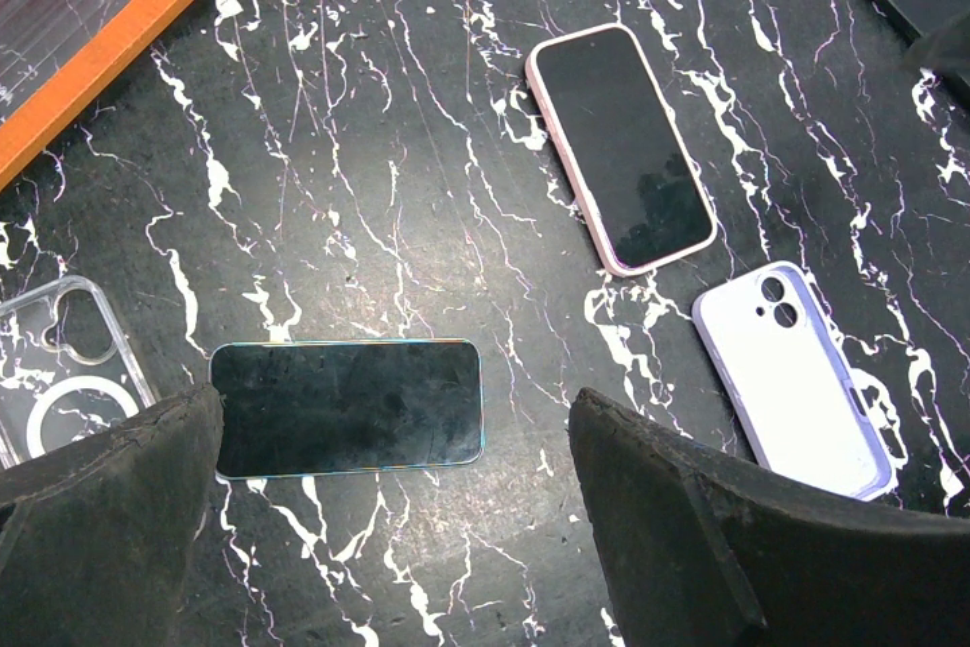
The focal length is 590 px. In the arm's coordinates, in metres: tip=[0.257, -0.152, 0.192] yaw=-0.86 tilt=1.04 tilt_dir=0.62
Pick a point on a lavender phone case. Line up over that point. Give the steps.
Lavender phone case: pixel (780, 364)
Spot straight below the gripper: (352, 410)
Offset right in the picture ≈ 0.262 m
Offset up in the picture ≈ 0.028 m
Picture right, in the arm's axes = (cos(yaw), sin(yaw)) = (cos(-0.86), sin(-0.86)) = (0.652, -0.758)
Picture up, in the arm's axes = (-sin(yaw), cos(yaw)) = (0.758, 0.652)
Move = offset right * picture right + offset up * picture up = 0.262 * (0.652, -0.758) + 0.028 * (0.758, 0.652) = (0.192, -0.180) m
Goal = tip + move = (0.257, -0.152) + (0.192, -0.180) = (0.449, -0.332) m
Length of the move = sqrt(0.192^2 + (-0.180)^2) = 0.263 m
Lined up to begin with (within 0.02 m)? 0.263 >= 0.02, so no
